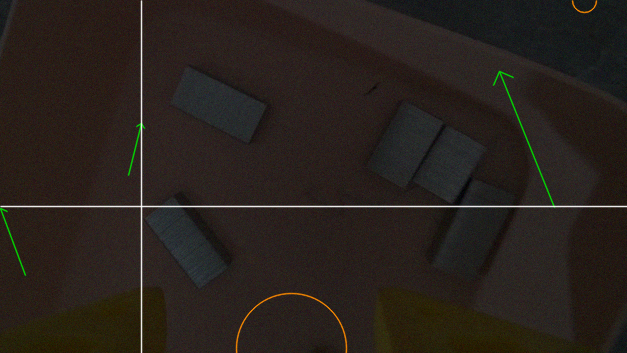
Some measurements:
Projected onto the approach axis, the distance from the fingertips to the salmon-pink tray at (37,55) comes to 3.3 centimeters.
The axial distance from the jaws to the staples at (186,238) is 3.6 centimeters.
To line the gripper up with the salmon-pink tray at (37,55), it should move 5.4 centimeters to the left and 4.6 centimeters up.
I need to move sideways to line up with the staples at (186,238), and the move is 2.5 centimeters to the left.
